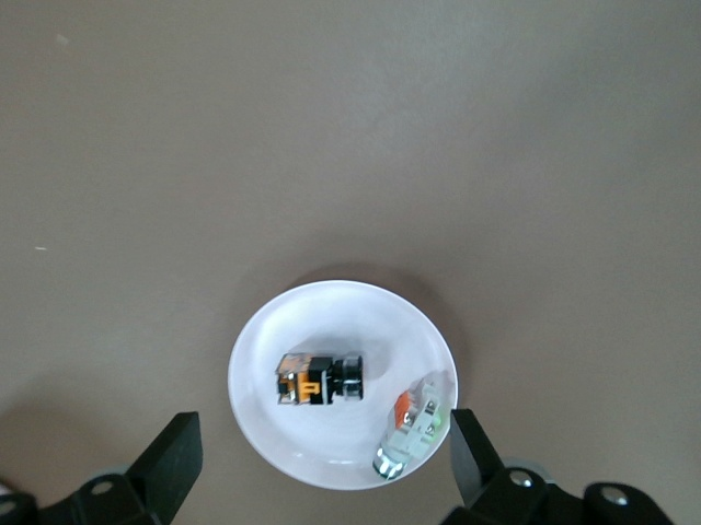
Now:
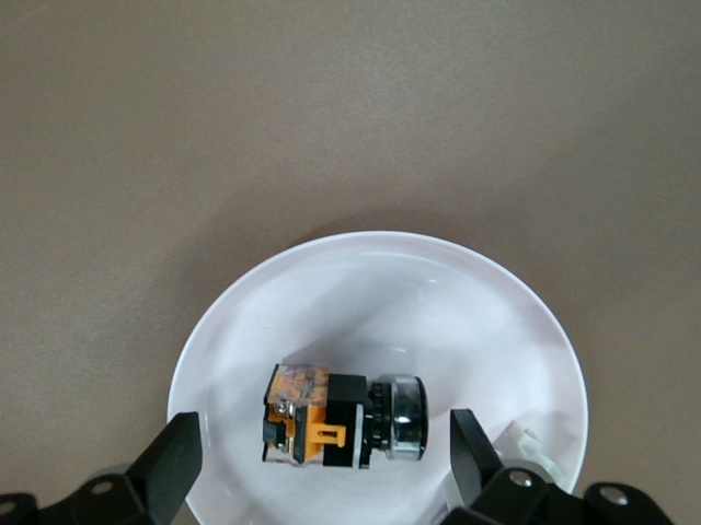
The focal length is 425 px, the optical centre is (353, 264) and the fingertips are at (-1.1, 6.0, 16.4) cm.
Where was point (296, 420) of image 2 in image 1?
[294, 381]
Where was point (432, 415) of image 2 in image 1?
[375, 376]
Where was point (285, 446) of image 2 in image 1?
[289, 395]
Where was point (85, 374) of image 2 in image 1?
[183, 367]
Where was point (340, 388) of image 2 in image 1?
[316, 364]
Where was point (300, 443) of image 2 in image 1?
[297, 393]
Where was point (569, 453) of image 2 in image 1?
[452, 392]
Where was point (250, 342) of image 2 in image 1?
[269, 343]
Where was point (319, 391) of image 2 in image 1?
[305, 365]
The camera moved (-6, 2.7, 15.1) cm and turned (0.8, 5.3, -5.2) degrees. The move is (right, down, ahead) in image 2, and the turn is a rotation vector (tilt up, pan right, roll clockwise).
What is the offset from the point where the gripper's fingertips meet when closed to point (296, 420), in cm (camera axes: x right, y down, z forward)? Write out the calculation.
In image 1: (294, 381)
Lens distortion: small
Without the rotation = (294, 381) rotated by (-0.8, -5.3, 5.2) degrees = (242, 382)
Disparity in x = 242 - 296 = -54 px
Pixels from centre = 242 - 353 = -111 px
Depth = (focal length * move right - pixels from centre * move ahead) / disparity = (425 * (-6) - (-111) * 15.1) / (-54) = (-2550 - (-1676.1)) / (-54) = -873.9 / (-54) = 16.2 cm
Right of the camera = (x - centre x) * depth / focal length = (296 - 353) * 16.2 / 425 = -2.2 cm
Down from the camera = (y - centre y) * depth / focal length = (420 - 264) * 16.2 / 425 = 5.9 cm
From the fingertips = (right, down, depth) - fingertips = (-2.2, 5.9, 16.2) - (-1.1, 6.0, 16.4) = (-1.1, -0.1, -0.2) cm
Is that point where the fingertips would close? yes
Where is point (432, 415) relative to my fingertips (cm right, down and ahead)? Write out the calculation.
In image 1: (375, 376)
Lens distortion: small
Without the rotation = (375, 376) rotated by (-0.8, -5.3, 5.2) degrees = (325, 382)
Disparity in x = 325 - 432 = -107 px
Pixels from centre = 325 - 353 = -28 px
Depth = (focal length * move right - pixels from centre * move ahead) / disparity = (425 * (-6) - (-28) * 15.1) / (-107) = (-2550 - (-422.8)) / (-107) = -2127.2 / (-107) = 19.9 cm
Right of the camera = (x - centre x) * depth / focal length = (432 - 353) * 19.9 / 425 = 3.7 cm
Down from the camera = (y - centre y) * depth / focal length = (415 - 264) * 19.9 / 425 = 7.1 cm
From the fingertips = (right, down, depth) - fingertips = (3.7, 7.1, 19.9) - (-1.1, 6.0, 16.4) = (4.8, 1.1, 3.5) cm
Is that point where the fingertips would close? no
